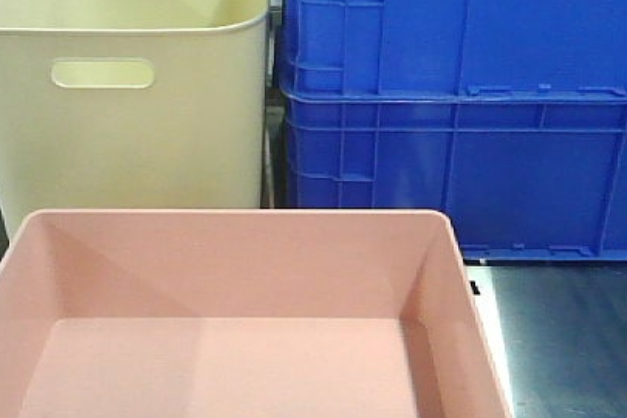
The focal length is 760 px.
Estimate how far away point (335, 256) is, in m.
0.595
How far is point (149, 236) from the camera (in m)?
0.589
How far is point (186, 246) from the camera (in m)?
0.594
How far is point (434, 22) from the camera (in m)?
0.591
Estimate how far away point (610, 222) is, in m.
0.675
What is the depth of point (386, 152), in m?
0.643
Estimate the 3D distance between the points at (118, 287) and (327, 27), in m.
0.265
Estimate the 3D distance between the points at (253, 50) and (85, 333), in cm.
26.3
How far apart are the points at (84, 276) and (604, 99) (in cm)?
44.2
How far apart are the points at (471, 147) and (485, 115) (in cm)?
3.2
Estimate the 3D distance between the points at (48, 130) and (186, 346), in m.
0.201
